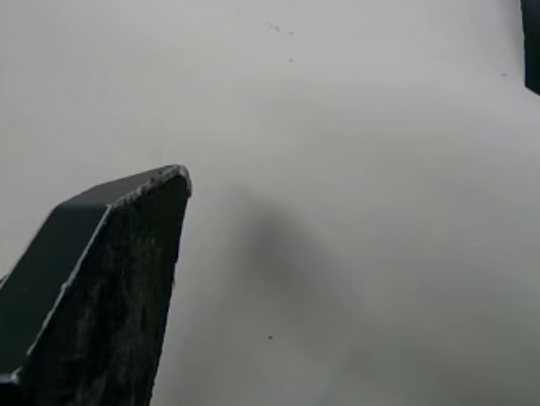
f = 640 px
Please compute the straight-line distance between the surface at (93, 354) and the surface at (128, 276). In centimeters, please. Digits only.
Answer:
1.1
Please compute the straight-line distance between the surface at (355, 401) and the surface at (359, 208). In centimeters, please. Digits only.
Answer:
3.8
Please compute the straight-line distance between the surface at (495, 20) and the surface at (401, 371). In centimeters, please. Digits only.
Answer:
10.2
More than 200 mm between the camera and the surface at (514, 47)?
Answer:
No.
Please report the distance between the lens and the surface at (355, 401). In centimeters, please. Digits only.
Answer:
10.4
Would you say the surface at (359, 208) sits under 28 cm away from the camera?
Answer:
Yes.
